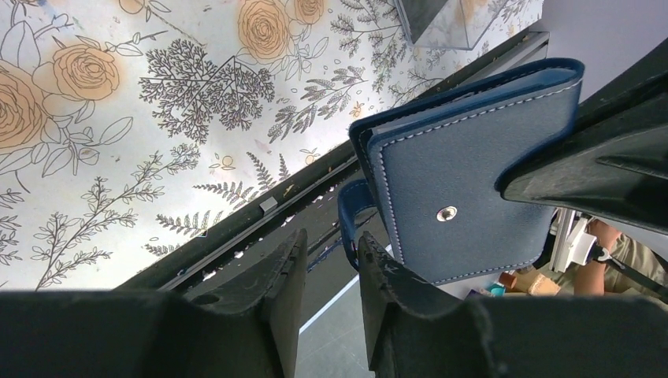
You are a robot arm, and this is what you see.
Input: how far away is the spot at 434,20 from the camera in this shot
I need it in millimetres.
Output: about 340 mm
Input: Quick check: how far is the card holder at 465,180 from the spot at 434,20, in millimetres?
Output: about 275 mm
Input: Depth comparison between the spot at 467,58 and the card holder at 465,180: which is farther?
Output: the spot at 467,58
